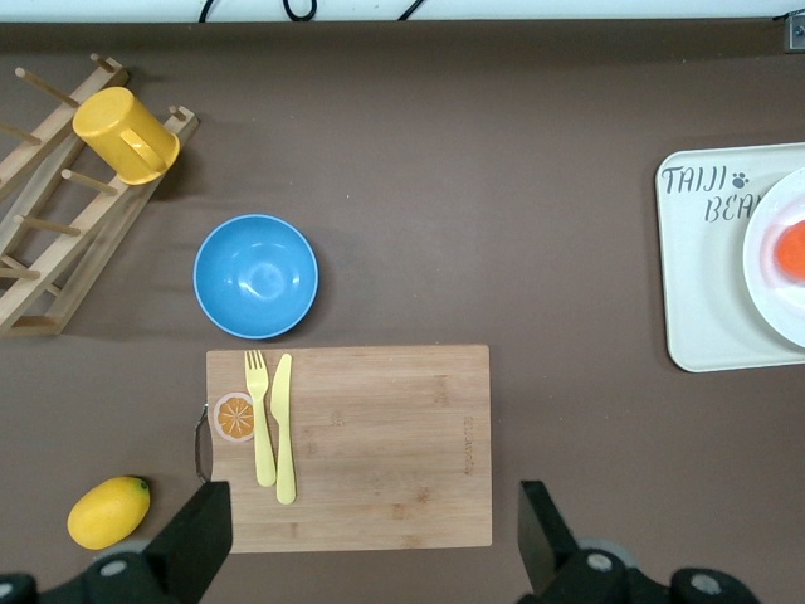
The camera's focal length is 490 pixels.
Compared with the spot now at the image centre, does the orange at 233,415 slip out of the picture later or earlier when the camera turns right? Earlier
Is the orange at 233,415's pixel x-coordinate less than half the image width? Yes
